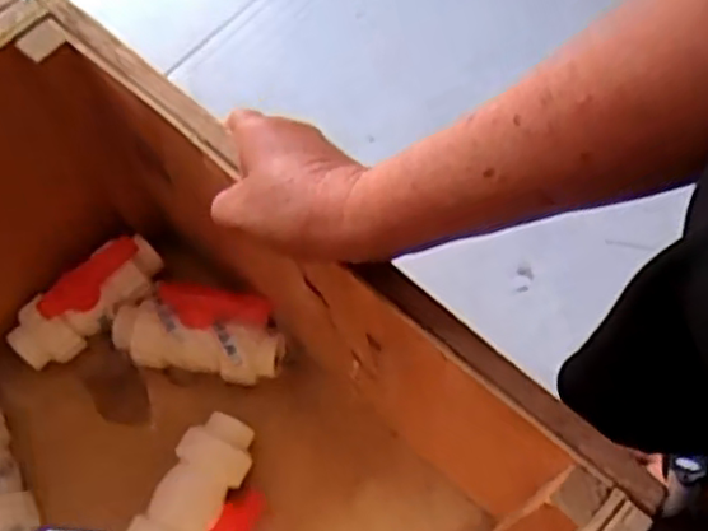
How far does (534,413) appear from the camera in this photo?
0.38 metres

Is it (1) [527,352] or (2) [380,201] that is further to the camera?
(1) [527,352]

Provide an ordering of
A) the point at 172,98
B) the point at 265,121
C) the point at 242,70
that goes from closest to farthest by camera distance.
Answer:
1. the point at 265,121
2. the point at 172,98
3. the point at 242,70

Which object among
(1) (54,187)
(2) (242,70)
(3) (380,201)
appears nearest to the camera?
(3) (380,201)

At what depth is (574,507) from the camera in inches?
14.28

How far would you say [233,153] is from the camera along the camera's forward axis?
1.453 feet

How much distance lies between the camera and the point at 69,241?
0.67 meters

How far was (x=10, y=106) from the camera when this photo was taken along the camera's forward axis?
524 mm

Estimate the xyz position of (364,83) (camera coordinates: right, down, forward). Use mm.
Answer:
(12, -182, 843)

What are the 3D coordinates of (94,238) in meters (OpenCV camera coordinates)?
(-0.206, -0.021, 0.679)

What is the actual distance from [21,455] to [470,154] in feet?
1.49

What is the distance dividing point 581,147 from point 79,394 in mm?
482

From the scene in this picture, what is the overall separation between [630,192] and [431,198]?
80 millimetres

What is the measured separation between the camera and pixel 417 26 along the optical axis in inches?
33.59

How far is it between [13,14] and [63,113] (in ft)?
0.28

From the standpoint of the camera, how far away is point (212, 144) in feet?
1.47

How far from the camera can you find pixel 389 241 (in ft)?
1.24

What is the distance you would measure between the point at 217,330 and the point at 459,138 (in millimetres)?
320

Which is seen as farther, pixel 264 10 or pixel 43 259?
pixel 264 10

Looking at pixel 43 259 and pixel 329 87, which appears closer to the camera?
pixel 43 259

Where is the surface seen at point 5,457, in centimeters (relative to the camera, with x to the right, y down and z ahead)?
(-24.4, 13.6, 59.8)

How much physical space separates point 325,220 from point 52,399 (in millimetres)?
369

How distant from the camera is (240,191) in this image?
41.1cm
